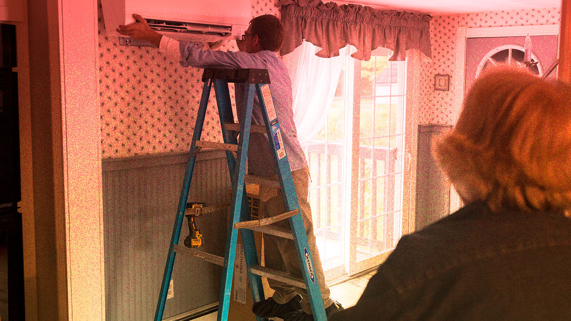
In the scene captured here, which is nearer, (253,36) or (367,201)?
(253,36)

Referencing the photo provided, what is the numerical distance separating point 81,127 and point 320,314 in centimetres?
154

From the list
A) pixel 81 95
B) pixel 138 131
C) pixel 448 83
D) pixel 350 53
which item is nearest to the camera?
pixel 81 95

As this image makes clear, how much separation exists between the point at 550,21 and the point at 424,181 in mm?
1896

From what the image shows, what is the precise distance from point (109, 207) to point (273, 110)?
1160 mm

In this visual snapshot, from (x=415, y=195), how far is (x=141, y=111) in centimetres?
336

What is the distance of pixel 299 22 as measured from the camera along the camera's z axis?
3.80 meters

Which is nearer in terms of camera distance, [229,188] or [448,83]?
[229,188]

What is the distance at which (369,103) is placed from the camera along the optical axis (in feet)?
15.8

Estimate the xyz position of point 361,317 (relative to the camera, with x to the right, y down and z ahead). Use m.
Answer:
(0.12, 0.25, 0.83)

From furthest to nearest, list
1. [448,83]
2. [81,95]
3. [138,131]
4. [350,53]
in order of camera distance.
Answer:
[448,83] > [350,53] > [138,131] > [81,95]

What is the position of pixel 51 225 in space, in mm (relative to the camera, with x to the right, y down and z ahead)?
(-1166, 325, 2571)

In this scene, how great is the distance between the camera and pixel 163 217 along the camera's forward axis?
130 inches

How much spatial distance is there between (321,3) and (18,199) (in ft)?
8.14

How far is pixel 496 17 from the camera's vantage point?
5048mm

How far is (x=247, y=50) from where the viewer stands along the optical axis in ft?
9.60

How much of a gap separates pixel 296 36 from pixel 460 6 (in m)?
1.70

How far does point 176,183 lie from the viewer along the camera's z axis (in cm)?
334

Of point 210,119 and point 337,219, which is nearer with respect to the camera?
point 210,119

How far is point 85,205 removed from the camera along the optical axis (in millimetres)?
2579

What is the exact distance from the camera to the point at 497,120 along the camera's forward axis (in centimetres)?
88

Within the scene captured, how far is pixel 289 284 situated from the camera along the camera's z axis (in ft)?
9.05

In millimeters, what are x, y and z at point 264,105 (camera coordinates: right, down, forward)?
(-105, -274, 2598)
